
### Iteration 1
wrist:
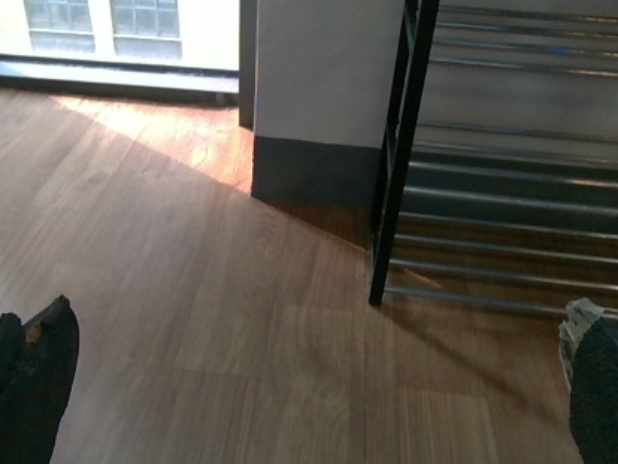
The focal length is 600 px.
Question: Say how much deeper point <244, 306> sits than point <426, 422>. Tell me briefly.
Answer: 11.1 centimeters behind.

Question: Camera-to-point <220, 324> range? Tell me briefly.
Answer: Somewhere near 75.6 centimeters.

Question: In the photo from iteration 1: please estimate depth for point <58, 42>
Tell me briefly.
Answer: Looks like 139.2 centimeters.

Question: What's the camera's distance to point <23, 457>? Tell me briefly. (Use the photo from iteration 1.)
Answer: Looks like 7.9 centimeters.


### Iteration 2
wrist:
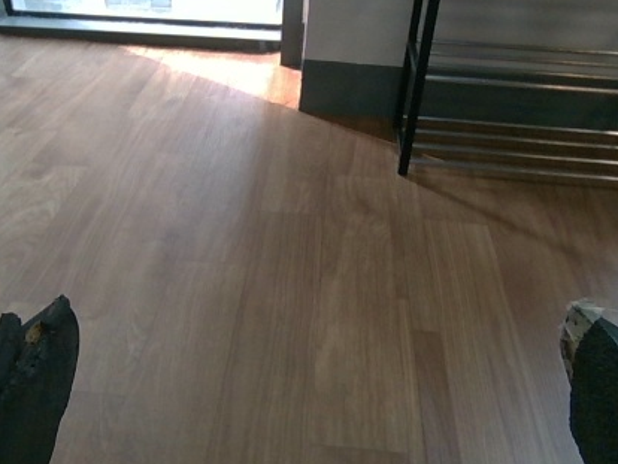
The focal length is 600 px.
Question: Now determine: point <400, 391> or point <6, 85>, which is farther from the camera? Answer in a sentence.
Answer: It would be point <6, 85>.

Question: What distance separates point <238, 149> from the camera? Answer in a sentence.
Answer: I'd estimate 109.8 centimeters.

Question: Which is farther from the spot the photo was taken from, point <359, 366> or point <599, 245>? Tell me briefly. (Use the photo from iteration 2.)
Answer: Point <599, 245>.

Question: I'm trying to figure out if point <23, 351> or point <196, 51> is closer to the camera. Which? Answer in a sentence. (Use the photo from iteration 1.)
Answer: Point <23, 351> is closer.

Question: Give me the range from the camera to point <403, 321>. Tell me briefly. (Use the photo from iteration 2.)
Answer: Roughly 77.8 centimeters.

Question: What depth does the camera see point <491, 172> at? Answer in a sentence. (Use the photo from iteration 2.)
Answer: Point <491, 172> sits about 108.7 centimeters away.

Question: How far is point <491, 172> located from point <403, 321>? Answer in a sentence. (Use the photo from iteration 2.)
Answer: I get 43.2 centimeters.

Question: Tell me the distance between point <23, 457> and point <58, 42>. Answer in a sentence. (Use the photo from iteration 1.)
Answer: My estimate is 151.7 centimeters.

